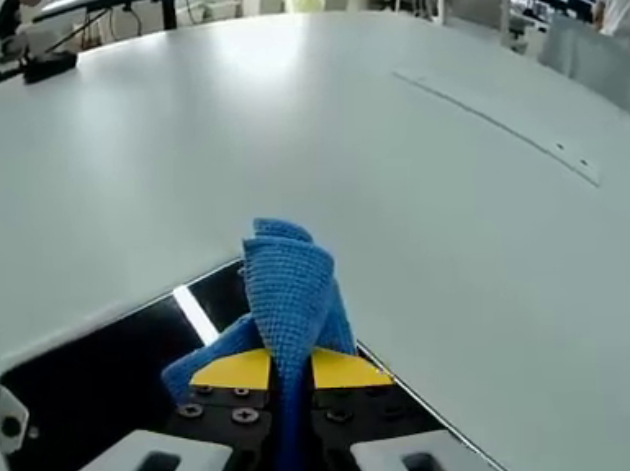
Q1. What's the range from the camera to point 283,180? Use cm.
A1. Somewhere near 22.3 cm.

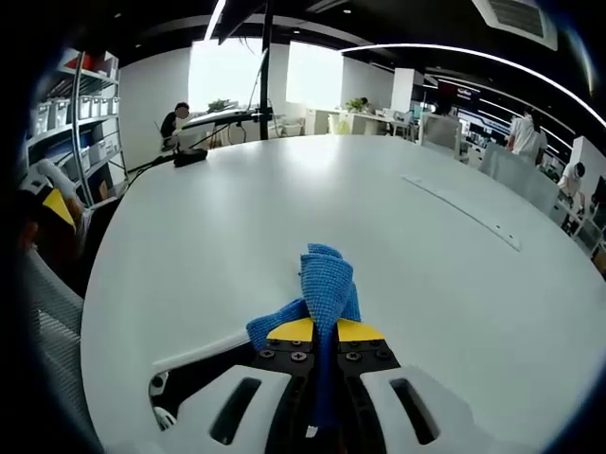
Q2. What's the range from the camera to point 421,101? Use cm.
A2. Somewhere near 277.2 cm.

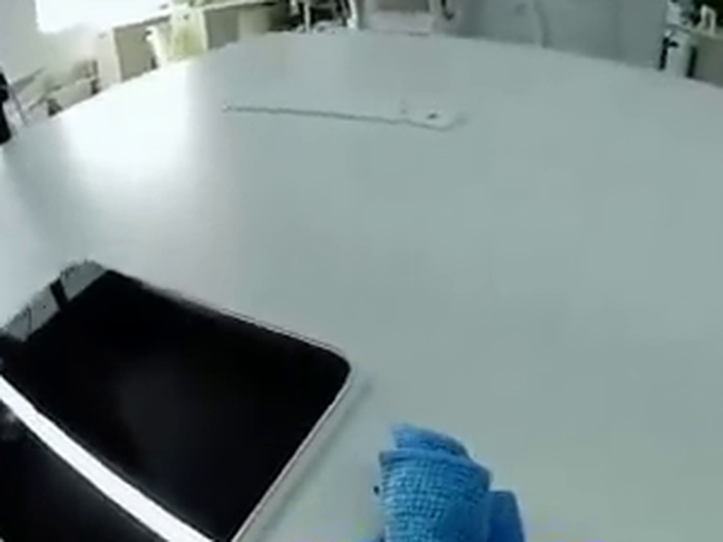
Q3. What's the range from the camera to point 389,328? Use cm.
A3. Somewhere near 24.1 cm.

